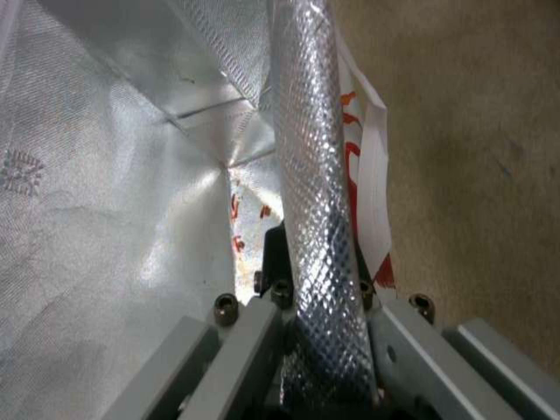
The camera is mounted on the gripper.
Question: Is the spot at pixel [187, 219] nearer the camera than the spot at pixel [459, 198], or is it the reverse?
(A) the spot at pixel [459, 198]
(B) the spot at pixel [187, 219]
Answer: (B)

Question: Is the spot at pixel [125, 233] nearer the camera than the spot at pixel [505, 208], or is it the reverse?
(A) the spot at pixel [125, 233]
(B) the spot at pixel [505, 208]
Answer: (A)

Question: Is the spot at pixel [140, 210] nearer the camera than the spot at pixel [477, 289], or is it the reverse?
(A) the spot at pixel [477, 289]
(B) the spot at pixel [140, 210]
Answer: (B)

